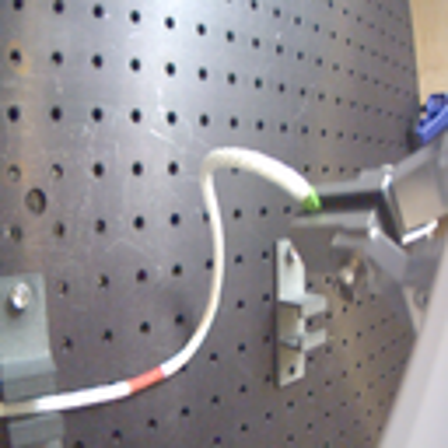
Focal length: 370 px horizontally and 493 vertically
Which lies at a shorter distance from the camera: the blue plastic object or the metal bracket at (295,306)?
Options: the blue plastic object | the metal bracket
the metal bracket

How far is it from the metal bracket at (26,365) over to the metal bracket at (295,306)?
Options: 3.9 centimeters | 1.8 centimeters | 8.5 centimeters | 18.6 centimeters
18.6 centimeters

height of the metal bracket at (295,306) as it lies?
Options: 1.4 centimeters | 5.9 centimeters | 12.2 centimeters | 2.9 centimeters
2.9 centimeters

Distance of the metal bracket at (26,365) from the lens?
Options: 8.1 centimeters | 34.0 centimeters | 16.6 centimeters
16.6 centimeters

